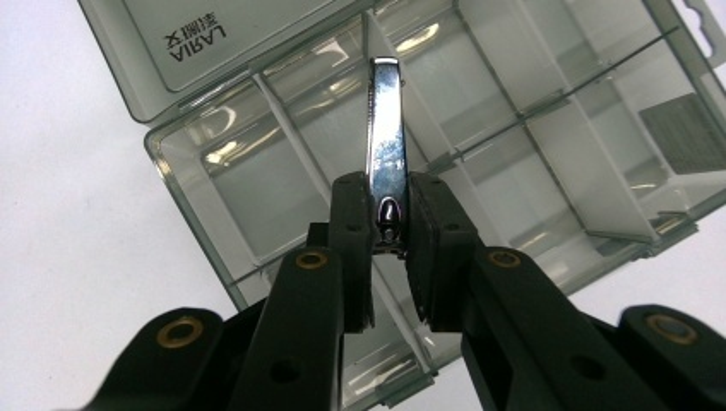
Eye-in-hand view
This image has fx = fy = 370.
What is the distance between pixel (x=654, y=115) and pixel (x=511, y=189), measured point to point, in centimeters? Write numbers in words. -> seven centimetres
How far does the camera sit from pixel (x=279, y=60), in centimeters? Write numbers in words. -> fourteen centimetres
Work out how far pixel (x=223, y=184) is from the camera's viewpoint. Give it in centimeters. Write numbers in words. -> eighteen centimetres
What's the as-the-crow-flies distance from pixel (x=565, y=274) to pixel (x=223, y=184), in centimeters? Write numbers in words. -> seventeen centimetres
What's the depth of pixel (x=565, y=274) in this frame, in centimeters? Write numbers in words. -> seventeen centimetres
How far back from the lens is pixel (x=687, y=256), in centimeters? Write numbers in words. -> seventeen centimetres
